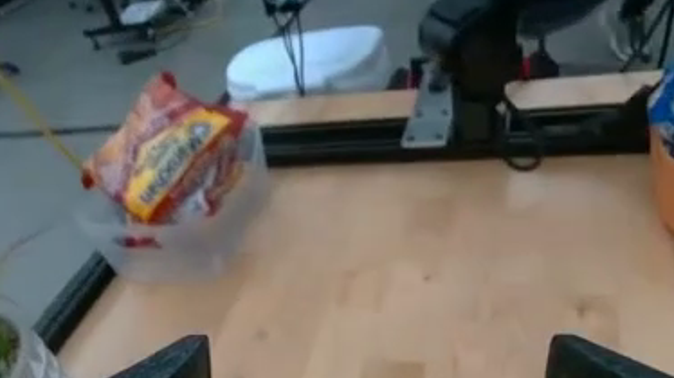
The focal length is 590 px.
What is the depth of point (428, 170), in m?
0.647
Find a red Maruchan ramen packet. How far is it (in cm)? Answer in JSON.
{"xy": [166, 166], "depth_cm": 53.9}
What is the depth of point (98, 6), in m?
4.956
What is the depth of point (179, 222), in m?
0.543
